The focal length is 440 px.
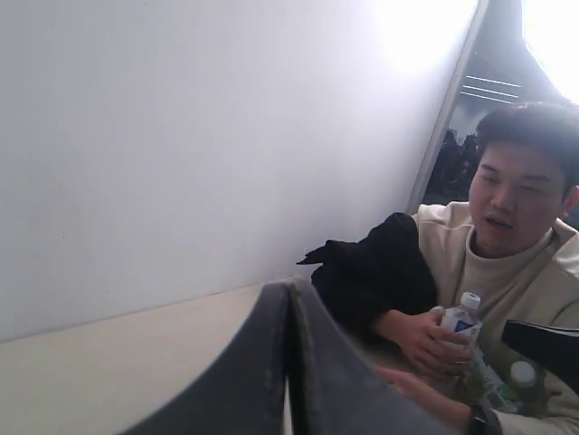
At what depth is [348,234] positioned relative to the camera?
117.9 cm

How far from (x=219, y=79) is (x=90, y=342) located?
47.9 cm

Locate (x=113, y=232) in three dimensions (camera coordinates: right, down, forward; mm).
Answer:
(-274, 55, 703)

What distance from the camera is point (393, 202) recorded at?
126.2cm

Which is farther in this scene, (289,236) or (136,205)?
(289,236)

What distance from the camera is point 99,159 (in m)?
0.64

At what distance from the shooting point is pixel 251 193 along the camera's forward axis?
34.24 inches

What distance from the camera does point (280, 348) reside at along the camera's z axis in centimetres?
8.6

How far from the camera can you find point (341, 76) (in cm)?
90.1

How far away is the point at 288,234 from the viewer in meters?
1.00

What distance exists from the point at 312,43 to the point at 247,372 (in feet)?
2.63

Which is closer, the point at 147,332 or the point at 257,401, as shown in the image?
the point at 257,401

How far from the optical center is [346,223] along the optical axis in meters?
1.15

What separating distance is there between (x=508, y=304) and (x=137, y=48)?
2.167 ft

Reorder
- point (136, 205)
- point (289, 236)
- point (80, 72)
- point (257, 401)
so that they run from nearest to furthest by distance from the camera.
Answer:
point (257, 401) < point (80, 72) < point (136, 205) < point (289, 236)

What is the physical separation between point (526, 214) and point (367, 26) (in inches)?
18.93

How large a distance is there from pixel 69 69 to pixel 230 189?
0.34 m

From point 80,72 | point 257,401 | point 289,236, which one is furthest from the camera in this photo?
point 289,236

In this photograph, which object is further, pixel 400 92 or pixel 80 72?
pixel 400 92

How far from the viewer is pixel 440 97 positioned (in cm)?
118.4

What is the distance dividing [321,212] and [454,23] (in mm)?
556

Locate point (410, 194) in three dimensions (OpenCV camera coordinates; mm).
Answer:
(360, -9, 1312)

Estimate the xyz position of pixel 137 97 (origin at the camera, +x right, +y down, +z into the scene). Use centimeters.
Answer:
(-21.5, -14.2, 63.8)
